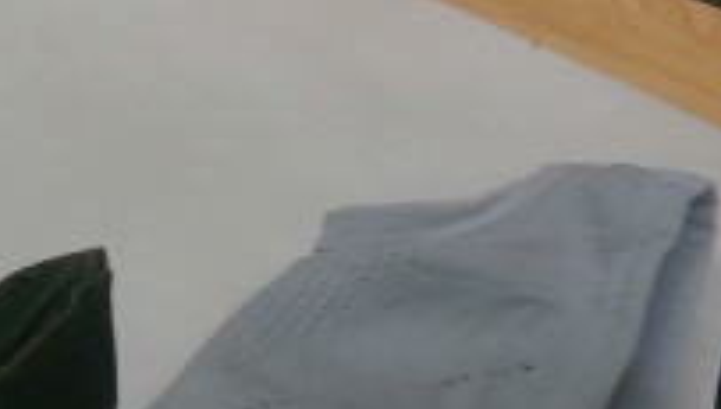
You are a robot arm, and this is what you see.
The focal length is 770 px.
Q1. I want to know how far pixel (456, 350) is from pixel (158, 126).
(A) 177 mm
(B) 318 mm
(C) 574 mm
A1. A

Q2. I want to know how far pixel (23, 136) is from pixel (257, 311).
(A) 242 mm
(B) 158 mm
A2. B

Q3. I want to know how far pixel (467, 264) is from pixel (651, 339).
(A) 114 mm
(B) 227 mm
(C) 57 mm
(D) 453 mm
A3. C

Q4. Please tell me the depth of pixel (467, 264) as seen from the camera.
(A) 126 mm
(B) 220 mm
A4. B

Q5. Distance from camera to pixel (23, 136): does it exceed 400 mm?
(A) No
(B) Yes
A5. A

Q6. What's the depth of pixel (651, 339) in this frame?
(A) 221 mm
(B) 388 mm
A6. A

Q7. how much deeper in the frame is pixel (296, 236) than pixel (257, 311)
(A) 44 mm
(B) 20 mm
A7. A

Q8. How far into the scene is pixel (456, 350), counting from the camera?
(A) 47 mm
(B) 101 mm
(C) 214 mm
A8. C

